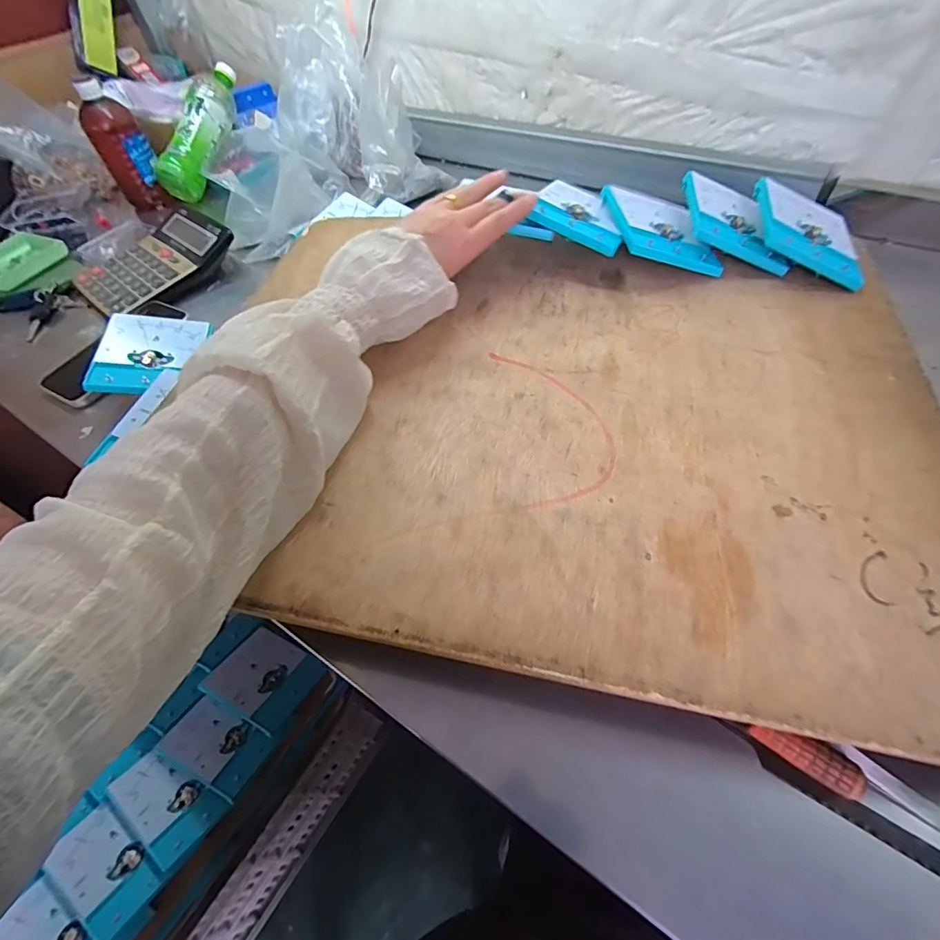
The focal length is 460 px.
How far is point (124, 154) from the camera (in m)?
0.708
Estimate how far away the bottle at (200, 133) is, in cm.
74.6
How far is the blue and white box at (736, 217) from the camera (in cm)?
44.8
